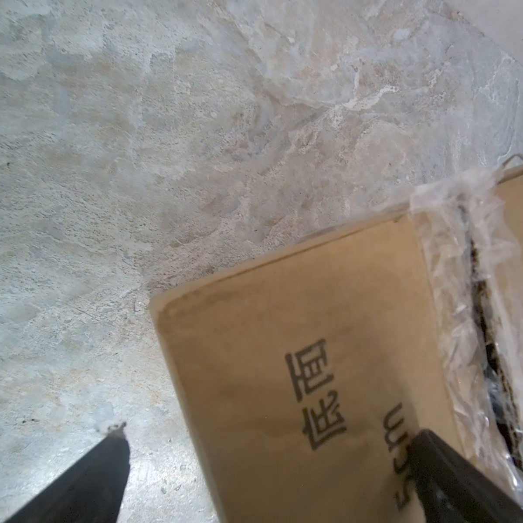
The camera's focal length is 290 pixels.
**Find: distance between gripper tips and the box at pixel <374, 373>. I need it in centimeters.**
Approximately 4.2 centimeters.

